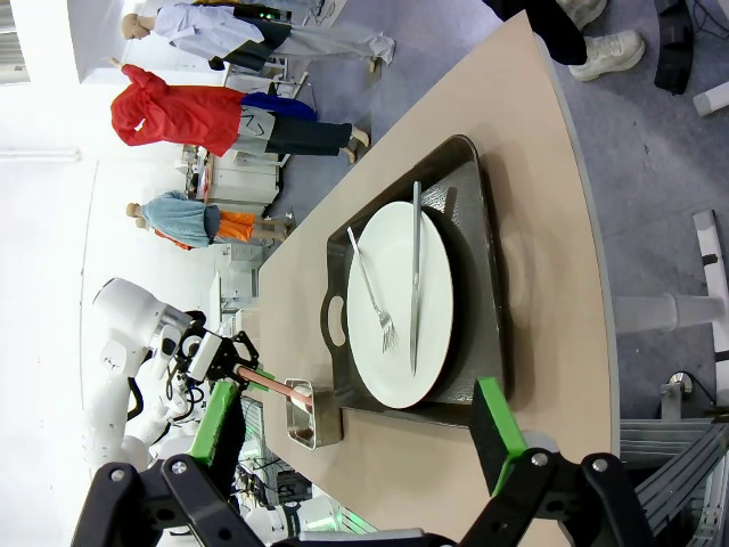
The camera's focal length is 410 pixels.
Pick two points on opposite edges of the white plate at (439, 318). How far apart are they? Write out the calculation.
Actual span: about 25.5 cm
Edges: (399, 202), (399, 407)
Span in the image = 407 - 202 = 205 px
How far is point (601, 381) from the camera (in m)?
0.272
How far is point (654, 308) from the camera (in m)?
0.677
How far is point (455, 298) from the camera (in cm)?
42.1
